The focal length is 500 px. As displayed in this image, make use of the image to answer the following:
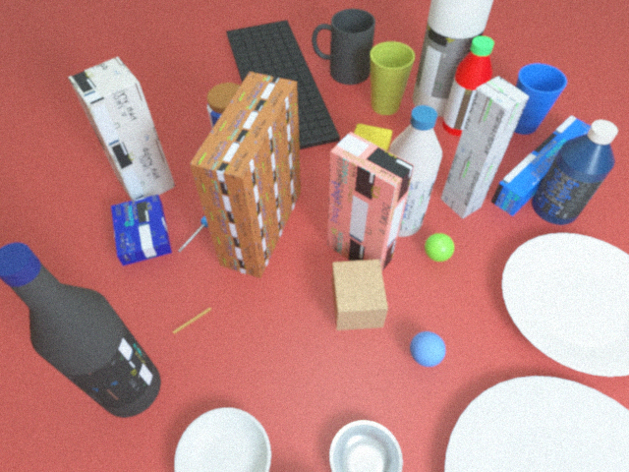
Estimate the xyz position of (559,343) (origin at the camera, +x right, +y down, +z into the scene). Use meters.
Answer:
(0.309, 0.136, 0.648)

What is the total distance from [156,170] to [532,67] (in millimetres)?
619

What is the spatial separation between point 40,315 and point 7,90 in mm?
724

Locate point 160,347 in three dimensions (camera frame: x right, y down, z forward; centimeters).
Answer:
(-20.1, 14.6, 65.2)

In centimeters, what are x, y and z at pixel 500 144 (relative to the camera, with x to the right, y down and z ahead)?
(23.8, -11.8, 65.5)

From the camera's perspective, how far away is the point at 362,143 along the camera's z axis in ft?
1.917

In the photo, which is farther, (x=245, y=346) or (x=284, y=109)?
(x=245, y=346)

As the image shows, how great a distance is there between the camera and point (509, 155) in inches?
33.17

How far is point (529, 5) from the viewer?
1.090 m

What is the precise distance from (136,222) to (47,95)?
401 mm

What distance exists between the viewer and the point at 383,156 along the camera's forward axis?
22.51 inches

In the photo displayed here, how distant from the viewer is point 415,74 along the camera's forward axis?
3.161 ft

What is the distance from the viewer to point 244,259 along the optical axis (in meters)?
0.680

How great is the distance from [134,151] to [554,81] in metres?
0.666

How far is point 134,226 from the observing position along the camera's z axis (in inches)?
28.68

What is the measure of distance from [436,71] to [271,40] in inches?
13.93

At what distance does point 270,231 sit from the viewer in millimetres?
694

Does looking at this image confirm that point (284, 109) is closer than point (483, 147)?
Yes

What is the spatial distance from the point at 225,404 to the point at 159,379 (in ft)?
0.294

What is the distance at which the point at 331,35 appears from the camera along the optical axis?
893 millimetres
